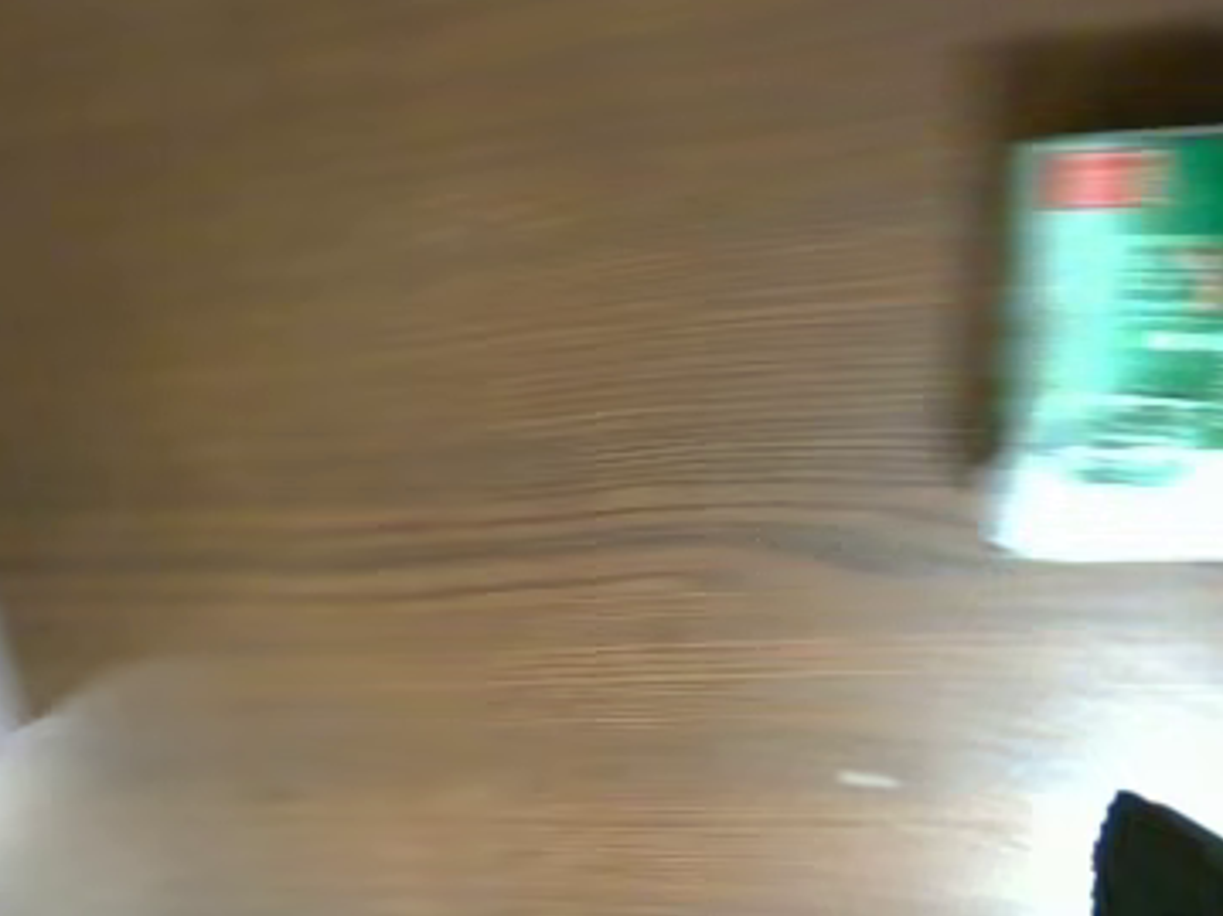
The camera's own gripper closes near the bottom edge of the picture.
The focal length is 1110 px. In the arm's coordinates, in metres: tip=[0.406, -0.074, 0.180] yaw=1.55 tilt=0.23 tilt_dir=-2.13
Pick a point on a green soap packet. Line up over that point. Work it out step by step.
Green soap packet: at (1187, 226)
Where the gripper would land: (635, 387)
Error right in the image ≈ 0.105 m
Error up in the image ≈ 0.044 m
Image right, in the arm's axes = (cos(yaw), sin(yaw)) = (cos(1.55), sin(1.55)) = (0.021, 1.000)
Image up, in the arm's axes = (-sin(yaw), cos(yaw)) = (-1.000, 0.021)
Move = error right × image right + error up × image up = 0.105 × (0.021, 1.000) + 0.044 × (-1.000, 0.021) = (-0.042, 0.106) m
New position = tip + move = (0.406, -0.074) + (-0.042, 0.106) = (0.364, 0.032) m
Length of the move = √((-0.042)² + 0.106²) = 0.114 m
Lined up before moving (within 0.02 m)? 0.114 ≥ 0.02, so no
